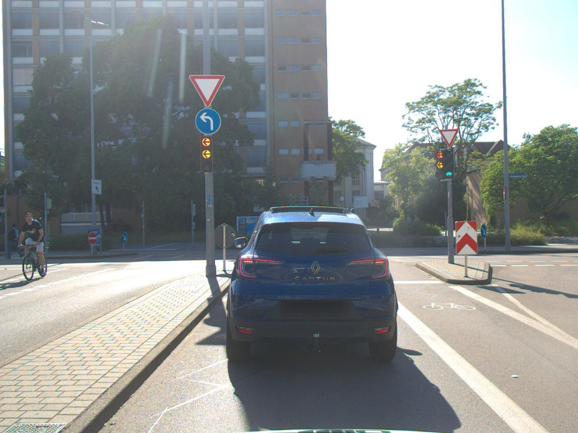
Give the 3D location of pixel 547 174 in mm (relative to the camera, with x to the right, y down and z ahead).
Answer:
(18531, -2868, 41100)

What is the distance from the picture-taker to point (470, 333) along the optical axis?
7607 mm

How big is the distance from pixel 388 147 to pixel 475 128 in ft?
48.8

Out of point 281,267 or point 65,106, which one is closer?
point 281,267

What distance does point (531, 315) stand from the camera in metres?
9.01

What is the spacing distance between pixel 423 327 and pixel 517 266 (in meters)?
9.74

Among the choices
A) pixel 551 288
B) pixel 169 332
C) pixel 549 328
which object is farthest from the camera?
pixel 551 288

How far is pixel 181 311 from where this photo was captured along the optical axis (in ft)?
28.3

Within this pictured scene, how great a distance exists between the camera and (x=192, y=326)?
25.3 ft

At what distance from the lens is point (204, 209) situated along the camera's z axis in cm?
5299

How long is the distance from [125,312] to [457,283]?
25.3 feet

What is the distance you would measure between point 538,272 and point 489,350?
9.28 metres

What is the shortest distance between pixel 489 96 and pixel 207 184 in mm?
35740

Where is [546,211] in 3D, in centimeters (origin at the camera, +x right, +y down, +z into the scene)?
(2074, -36, 4628)

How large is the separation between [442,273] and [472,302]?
3924 millimetres

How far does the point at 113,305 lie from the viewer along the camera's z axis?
10.2 meters

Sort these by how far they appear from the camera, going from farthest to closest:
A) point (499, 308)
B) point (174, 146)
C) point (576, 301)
point (174, 146), point (576, 301), point (499, 308)

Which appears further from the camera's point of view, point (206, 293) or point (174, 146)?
point (174, 146)

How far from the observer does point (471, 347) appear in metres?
6.87

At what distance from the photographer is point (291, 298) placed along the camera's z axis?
5.64 metres

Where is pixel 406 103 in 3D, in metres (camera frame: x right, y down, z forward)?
(13.82, -12.65, 67.94)

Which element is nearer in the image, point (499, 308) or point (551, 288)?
point (499, 308)

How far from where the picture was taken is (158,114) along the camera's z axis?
51.0 meters
